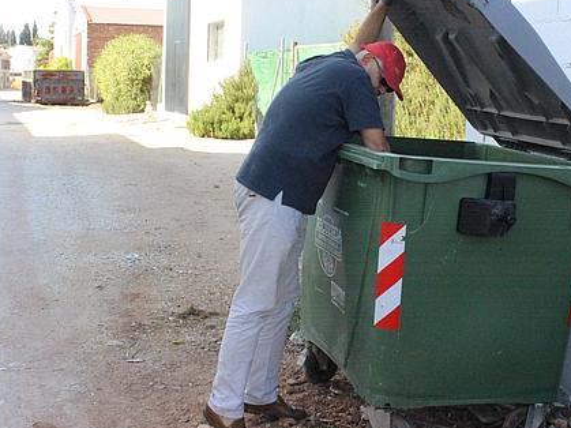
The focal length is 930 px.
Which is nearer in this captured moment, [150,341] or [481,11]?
[481,11]

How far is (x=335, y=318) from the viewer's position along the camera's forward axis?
165 inches

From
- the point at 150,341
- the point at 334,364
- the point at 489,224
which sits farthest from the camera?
the point at 150,341

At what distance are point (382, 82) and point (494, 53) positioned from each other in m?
0.56

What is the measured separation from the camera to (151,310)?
6368 mm

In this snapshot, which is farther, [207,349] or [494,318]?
[207,349]

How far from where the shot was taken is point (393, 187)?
141 inches

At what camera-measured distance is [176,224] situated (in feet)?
31.3

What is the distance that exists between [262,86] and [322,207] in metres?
14.3

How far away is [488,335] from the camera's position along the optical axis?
3814 millimetres

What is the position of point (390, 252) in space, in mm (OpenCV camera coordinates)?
(408, 151, 3622)

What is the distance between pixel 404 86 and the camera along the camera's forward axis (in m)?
10.5

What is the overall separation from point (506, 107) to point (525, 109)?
0.18m

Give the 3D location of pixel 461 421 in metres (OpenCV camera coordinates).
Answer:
(0.82, 0.96, 4.31)

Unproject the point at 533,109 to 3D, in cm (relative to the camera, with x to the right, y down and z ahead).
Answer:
(118, -50, 440)

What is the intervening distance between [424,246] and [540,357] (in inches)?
30.8

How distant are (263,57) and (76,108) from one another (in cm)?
1930

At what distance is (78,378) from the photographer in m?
5.05

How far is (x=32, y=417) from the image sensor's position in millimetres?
4494

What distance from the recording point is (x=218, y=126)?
1967 cm

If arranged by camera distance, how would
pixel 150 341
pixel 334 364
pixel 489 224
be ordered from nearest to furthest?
pixel 489 224 → pixel 334 364 → pixel 150 341

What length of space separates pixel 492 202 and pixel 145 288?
3.86m

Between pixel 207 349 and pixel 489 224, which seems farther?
pixel 207 349
